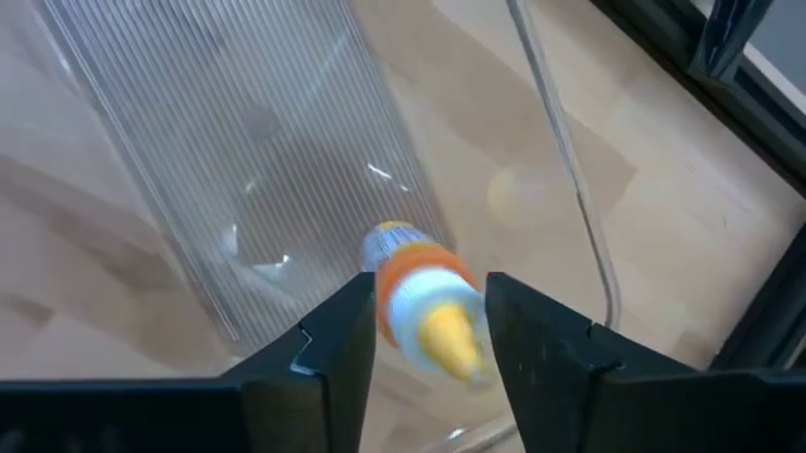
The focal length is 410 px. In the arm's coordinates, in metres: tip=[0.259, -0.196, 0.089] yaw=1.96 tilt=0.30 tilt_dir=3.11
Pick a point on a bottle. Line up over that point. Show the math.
Bottle: at (422, 296)
Spot straight below the gripper: (441, 294)
Error right in the picture ≈ -0.005 m
Error up in the picture ≈ 0.000 m
Picture right, in the arm's axes = (cos(yaw), sin(yaw)) = (cos(1.96), sin(1.96)) = (-0.379, 0.925)
Picture up, in the arm's axes = (-sin(yaw), cos(yaw)) = (-0.925, -0.379)
Move = error right × picture right + error up × picture up = -0.005 × (-0.379, 0.925) + 0.000 × (-0.925, -0.379) = (0.002, -0.005) m
Goal = tip + move = (0.259, -0.196) + (0.002, -0.005) = (0.261, -0.201) m
Length of the move = √(0.002² + (-0.005)²) = 0.005 m
Lined up already (within 0.02 m)? 0.005 < 0.02, so yes
